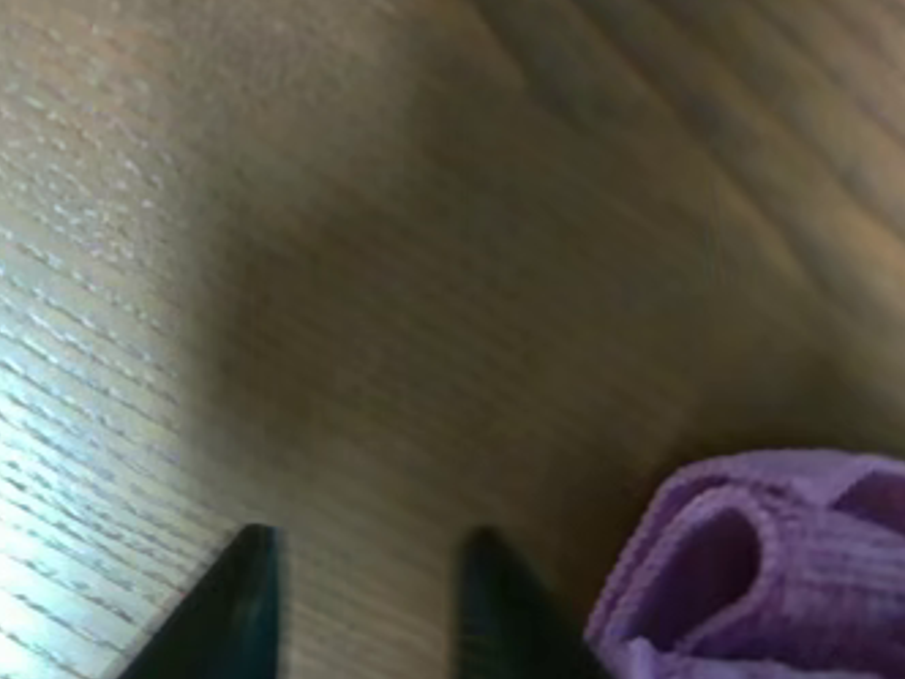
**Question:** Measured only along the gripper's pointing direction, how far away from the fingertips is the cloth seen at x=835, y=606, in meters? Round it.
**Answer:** about 0.04 m

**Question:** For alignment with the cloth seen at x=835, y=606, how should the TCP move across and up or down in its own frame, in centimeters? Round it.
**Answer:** right 8 cm and down 5 cm

